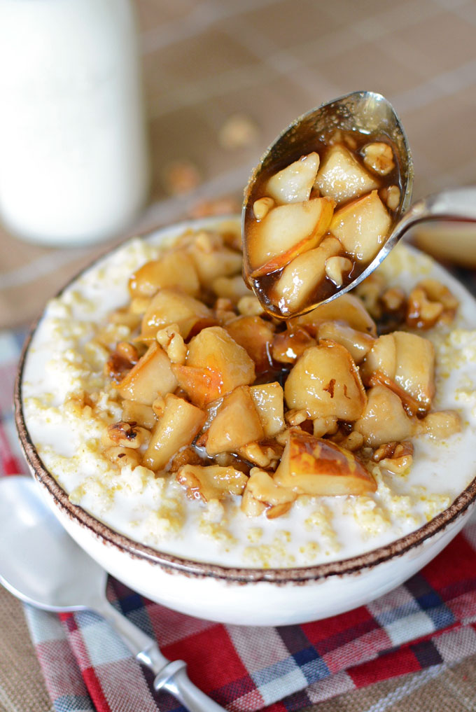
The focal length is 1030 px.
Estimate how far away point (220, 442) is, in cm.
28.9
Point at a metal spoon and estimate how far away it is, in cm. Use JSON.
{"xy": [372, 123], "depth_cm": 32.4}
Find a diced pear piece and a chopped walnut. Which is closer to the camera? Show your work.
Diced pear piece: at (320, 468), depth: about 27.5 cm
Chopped walnut: at (430, 304), depth: about 32.9 cm
Comparison: 27.5 < 32.9
Closer: diced pear piece
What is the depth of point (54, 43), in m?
0.392
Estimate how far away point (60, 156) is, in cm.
42.6
